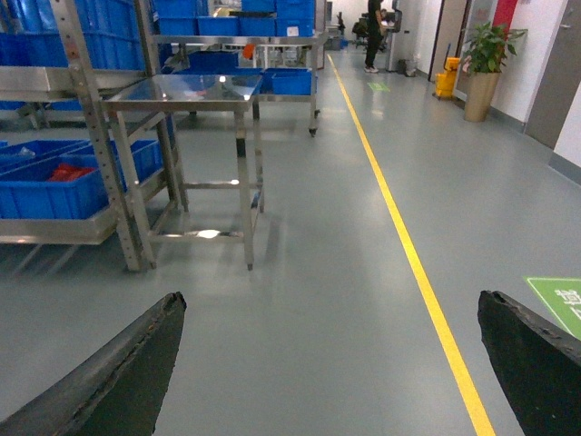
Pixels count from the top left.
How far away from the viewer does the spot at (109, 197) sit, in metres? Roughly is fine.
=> Estimated at 1.49m.
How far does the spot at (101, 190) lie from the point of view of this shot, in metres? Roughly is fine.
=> Around 1.54m.
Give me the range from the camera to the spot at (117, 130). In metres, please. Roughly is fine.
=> Its depth is about 1.38m.
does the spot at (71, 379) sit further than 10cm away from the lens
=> No
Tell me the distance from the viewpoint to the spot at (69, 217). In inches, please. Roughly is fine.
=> The spot at (69, 217) sits about 55in away.
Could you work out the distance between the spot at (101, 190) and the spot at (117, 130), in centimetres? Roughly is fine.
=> Best guess: 31cm.
